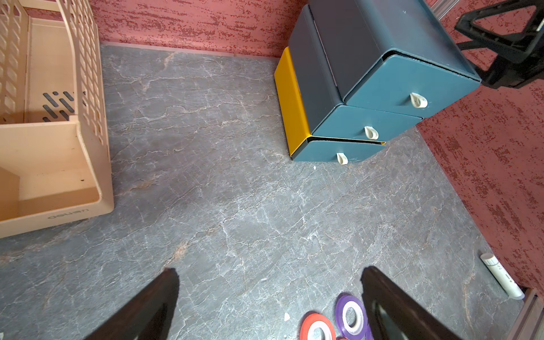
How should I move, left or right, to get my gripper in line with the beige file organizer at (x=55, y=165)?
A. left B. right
A. left
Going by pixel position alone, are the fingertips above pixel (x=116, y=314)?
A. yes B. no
A. yes
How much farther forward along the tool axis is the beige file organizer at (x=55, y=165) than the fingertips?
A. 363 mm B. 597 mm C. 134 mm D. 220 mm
C. 134 mm
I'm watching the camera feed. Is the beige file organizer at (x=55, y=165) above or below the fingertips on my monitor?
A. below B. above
B. above
